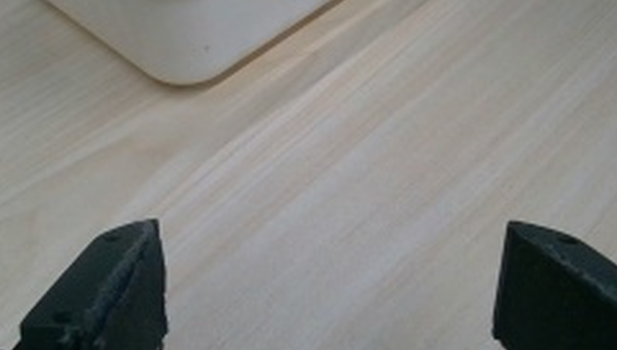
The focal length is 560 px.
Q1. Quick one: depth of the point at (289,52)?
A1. 9.9 inches.

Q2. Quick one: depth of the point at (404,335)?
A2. 6.6 inches.

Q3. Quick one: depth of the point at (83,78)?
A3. 9.5 inches.

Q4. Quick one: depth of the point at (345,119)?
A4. 8.9 inches.

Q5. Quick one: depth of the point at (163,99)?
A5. 9.2 inches.

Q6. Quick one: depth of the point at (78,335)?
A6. 2.5 inches.

